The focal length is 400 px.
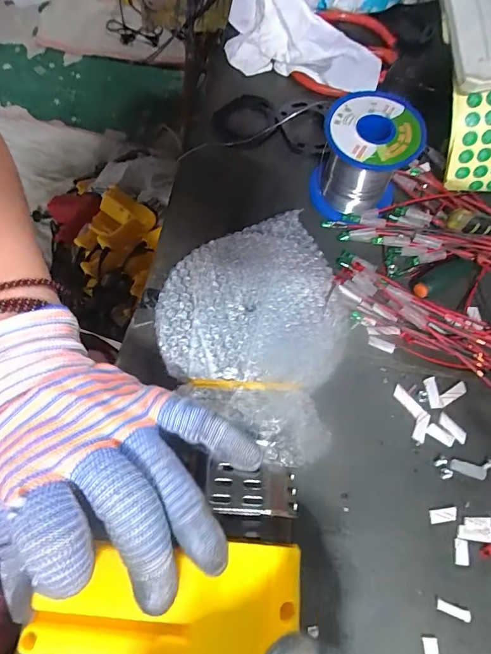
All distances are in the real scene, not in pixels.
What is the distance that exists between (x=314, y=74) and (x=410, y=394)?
0.29 metres

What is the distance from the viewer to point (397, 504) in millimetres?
239

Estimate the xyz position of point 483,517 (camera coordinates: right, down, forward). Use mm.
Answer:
(141, 113, 237)

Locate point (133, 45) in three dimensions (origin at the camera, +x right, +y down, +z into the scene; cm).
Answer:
(-45.3, -114.3, 161.8)

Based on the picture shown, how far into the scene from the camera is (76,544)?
5.75 inches

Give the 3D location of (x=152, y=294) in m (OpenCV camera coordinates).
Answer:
(-0.066, -0.023, 0.284)

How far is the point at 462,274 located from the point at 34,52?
1944mm

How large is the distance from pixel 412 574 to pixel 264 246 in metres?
0.22

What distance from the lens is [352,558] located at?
0.747 ft

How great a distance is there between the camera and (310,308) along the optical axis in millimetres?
256

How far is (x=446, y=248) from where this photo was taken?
0.956 feet

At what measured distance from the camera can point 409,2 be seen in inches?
14.77

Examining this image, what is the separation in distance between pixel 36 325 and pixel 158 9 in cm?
94.9

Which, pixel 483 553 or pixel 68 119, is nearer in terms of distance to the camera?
pixel 483 553

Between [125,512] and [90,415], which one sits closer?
[125,512]

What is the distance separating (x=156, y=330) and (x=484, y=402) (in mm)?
218

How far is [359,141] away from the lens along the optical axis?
261mm

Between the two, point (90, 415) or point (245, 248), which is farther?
point (245, 248)

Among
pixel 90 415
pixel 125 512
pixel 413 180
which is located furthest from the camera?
pixel 413 180

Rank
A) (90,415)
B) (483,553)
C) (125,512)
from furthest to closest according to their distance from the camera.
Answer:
1. (483,553)
2. (90,415)
3. (125,512)

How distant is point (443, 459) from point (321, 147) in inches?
9.82

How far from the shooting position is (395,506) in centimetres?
23.8

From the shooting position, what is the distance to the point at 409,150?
258 millimetres
